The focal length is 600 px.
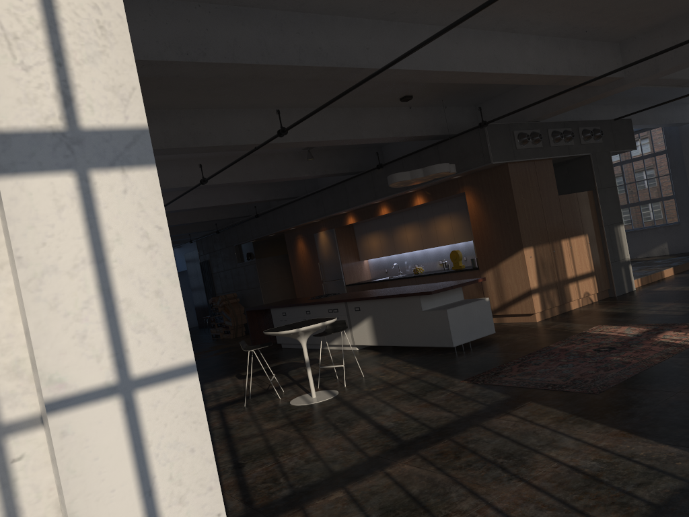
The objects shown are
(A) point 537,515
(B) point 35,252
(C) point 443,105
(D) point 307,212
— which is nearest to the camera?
(B) point 35,252

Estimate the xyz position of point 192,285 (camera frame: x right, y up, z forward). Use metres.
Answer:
(-7.37, -0.59, 24.70)

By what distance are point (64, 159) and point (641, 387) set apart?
204 inches

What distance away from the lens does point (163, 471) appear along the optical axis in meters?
1.69

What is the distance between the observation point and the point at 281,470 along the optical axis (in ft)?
16.5

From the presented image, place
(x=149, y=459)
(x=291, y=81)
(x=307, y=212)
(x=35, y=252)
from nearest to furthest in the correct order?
(x=35, y=252) → (x=149, y=459) → (x=291, y=81) → (x=307, y=212)

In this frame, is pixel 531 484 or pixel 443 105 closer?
pixel 531 484

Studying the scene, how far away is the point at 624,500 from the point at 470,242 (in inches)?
347

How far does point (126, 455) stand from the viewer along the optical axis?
64.4 inches

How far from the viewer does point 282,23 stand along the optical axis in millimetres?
5401

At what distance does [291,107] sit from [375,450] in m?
5.45

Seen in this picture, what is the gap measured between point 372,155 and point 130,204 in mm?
11739

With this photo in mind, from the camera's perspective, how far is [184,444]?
5.67 feet

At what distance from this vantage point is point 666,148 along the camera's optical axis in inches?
667

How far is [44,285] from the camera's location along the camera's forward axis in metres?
1.56

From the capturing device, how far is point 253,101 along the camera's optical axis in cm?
805

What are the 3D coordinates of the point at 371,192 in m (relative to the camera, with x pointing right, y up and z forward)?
(0.04, 1.62, 12.18)

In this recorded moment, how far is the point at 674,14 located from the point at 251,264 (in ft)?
41.1

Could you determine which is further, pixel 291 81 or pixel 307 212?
pixel 307 212

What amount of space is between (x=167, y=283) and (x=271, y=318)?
12740 millimetres

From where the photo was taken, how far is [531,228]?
397 inches

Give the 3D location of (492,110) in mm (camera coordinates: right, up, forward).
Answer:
(2197, 2887, 10657)

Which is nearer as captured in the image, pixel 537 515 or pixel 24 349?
pixel 24 349
